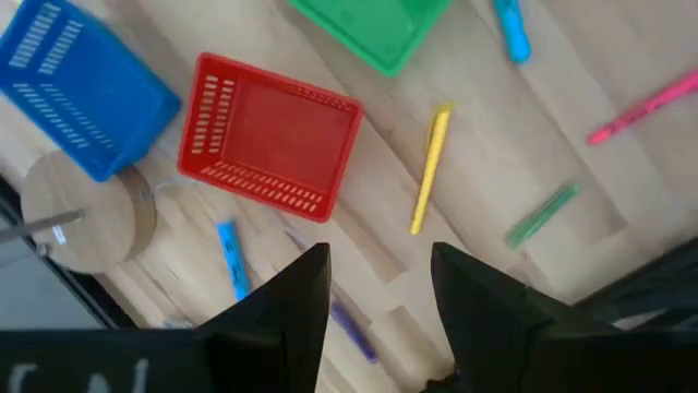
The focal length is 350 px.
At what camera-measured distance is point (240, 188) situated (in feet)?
1.086

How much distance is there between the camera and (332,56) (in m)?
0.347

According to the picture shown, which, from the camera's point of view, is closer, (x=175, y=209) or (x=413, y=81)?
(x=413, y=81)

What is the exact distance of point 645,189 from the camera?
1.091ft

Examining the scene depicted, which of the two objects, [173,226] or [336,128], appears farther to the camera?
[173,226]

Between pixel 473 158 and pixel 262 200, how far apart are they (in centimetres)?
20.8

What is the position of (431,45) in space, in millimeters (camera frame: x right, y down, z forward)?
(75, -146, 332)

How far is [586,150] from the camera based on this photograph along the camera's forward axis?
33.3 cm

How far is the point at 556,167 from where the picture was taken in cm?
34.0

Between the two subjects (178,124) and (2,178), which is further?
(2,178)

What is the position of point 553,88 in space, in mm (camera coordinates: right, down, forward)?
(188, -103, 326)

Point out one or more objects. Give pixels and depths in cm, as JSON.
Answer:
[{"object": "yellow marker", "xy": [431, 168], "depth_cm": 34.9}, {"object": "purple marker", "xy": [351, 329], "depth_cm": 39.8}]

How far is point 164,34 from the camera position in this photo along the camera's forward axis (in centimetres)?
36.4

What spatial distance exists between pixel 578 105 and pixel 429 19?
0.552ft

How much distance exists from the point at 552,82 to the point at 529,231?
14.4cm

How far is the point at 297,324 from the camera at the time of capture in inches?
2.57

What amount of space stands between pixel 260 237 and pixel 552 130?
31.9 centimetres

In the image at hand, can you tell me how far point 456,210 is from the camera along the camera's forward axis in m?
0.361
